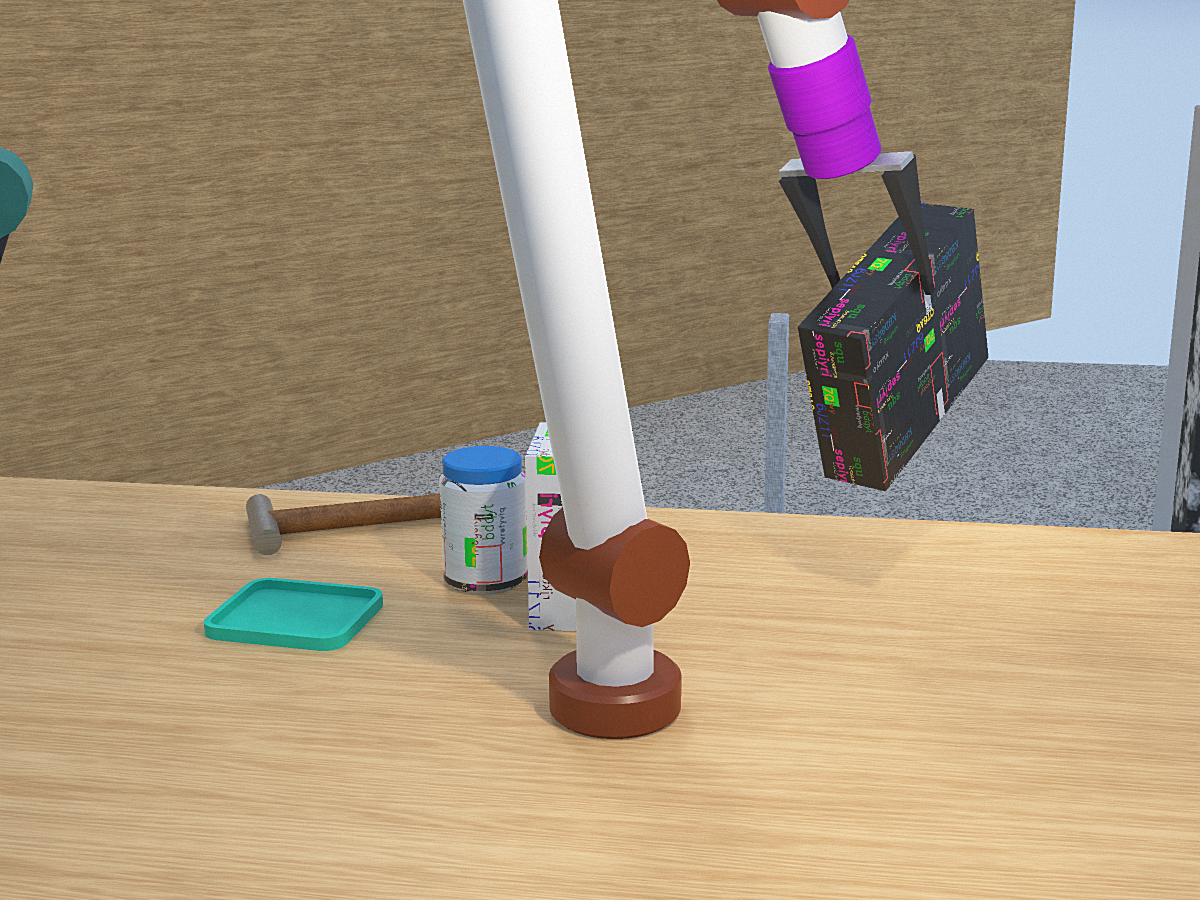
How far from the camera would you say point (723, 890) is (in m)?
1.017

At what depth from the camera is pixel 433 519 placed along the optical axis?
1671 mm

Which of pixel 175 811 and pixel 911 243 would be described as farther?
pixel 911 243

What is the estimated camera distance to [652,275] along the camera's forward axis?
5271mm

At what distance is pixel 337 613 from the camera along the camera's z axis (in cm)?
143.3

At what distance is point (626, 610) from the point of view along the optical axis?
1178 mm

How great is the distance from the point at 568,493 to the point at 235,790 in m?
0.317

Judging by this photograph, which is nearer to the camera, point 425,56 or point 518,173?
point 518,173

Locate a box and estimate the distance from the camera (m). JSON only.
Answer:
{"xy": [894, 348], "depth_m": 1.295}

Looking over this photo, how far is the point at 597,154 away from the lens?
197.85 inches

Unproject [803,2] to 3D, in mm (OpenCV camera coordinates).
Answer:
(148, -325, 1171)

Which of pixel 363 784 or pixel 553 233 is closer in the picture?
pixel 553 233

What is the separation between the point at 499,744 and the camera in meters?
1.204

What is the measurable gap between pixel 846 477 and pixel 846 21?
445.7 centimetres

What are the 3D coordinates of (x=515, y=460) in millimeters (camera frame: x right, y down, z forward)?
(-77, 10, 1463)

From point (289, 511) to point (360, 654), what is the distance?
0.310 metres

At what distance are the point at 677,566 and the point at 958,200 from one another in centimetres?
512.2

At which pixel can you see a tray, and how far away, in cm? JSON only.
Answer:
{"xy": [294, 614], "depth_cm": 143.1}

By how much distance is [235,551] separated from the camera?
158.9 cm
